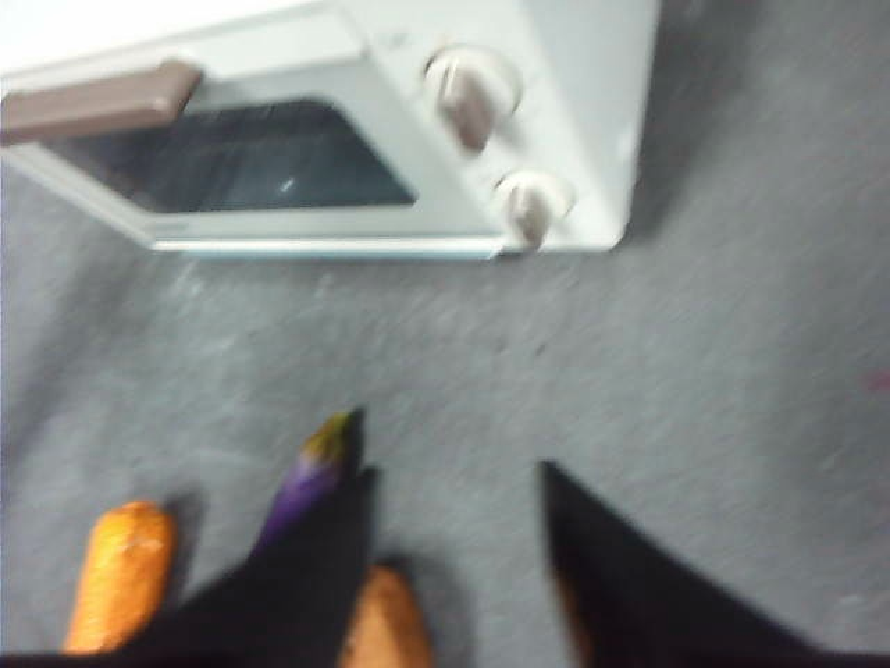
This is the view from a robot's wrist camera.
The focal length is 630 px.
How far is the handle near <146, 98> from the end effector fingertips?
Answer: 0.218 metres
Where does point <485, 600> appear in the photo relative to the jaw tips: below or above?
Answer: below
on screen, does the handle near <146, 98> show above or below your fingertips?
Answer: above
